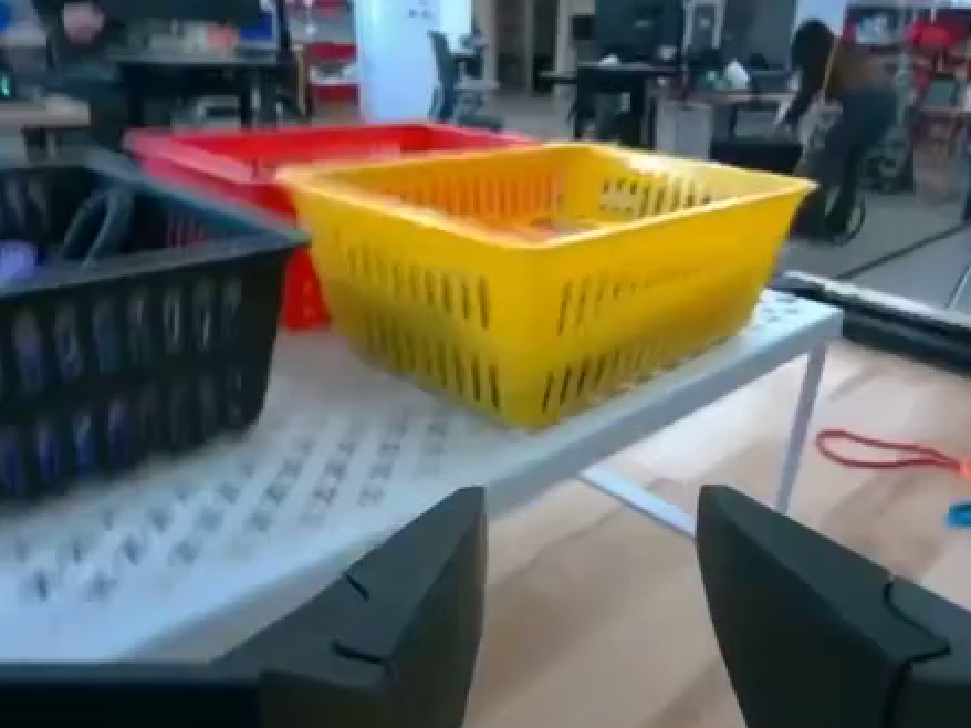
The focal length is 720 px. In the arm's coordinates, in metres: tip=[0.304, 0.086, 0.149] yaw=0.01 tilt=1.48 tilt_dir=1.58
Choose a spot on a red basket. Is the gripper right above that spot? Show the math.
Red basket: pixel (193, 156)
Spot straight below the gripper: below the picture
Gap right in the picture: about -0.148 m
Gap up in the picture: about 0.206 m
Picture right, in the arm's axes = (cos(yaw), sin(yaw)) = (cos(0.01), sin(0.01)) = (1.000, 0.010)
Picture up, in the arm's axes = (-sin(yaw), cos(yaw)) = (-0.010, 1.000)
Move = gap right * picture right + gap up * picture up = -0.148 * (1.000, 0.010) + 0.206 * (-0.010, 1.000) = (-0.150, 0.205) m
New position = tip + move = (0.304, 0.086) + (-0.150, 0.205) = (0.154, 0.291) m
Distance to move = sqrt((-0.150)^2 + 0.205^2) = 0.254 m
Lined up (within 0.02 m)? 0.254 >= 0.02, so no
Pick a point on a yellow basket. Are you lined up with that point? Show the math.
Yellow basket: pixel (540, 268)
Spot straight below the gripper: below the picture
Gap right in the picture: about -0.009 m
Gap up in the picture: about 0.068 m
Picture right, in the arm's axes = (cos(yaw), sin(yaw)) = (cos(0.01), sin(0.01)) = (1.000, 0.010)
Picture up, in the arm's axes = (-sin(yaw), cos(yaw)) = (-0.010, 1.000)
Move = gap right * picture right + gap up * picture up = -0.009 * (1.000, 0.010) + 0.068 * (-0.010, 1.000) = (-0.010, 0.068) m
New position = tip + move = (0.304, 0.086) + (-0.010, 0.068) = (0.294, 0.154) m
Distance to move = sqrt((-0.010)^2 + 0.068^2) = 0.069 m
Lined up (within 0.02 m)? 0.069 >= 0.02, so no
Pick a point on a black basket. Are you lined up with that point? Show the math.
Black basket: pixel (5, 392)
Spot straight below the gripper: below the picture
Gap right in the picture: about -0.116 m
Gap up in the picture: about 0.036 m
Picture right, in the arm's axes = (cos(yaw), sin(yaw)) = (cos(0.01), sin(0.01)) = (1.000, 0.010)
Picture up, in the arm's axes = (-sin(yaw), cos(yaw)) = (-0.010, 1.000)
Move = gap right * picture right + gap up * picture up = -0.116 * (1.000, 0.010) + 0.036 * (-0.010, 1.000) = (-0.116, 0.035) m
New position = tip + move = (0.304, 0.086) + (-0.116, 0.035) = (0.188, 0.121) m
Distance to move = sqrt((-0.116)^2 + 0.035^2) = 0.121 m
Lined up (within 0.02 m)? 0.121 >= 0.02, so no
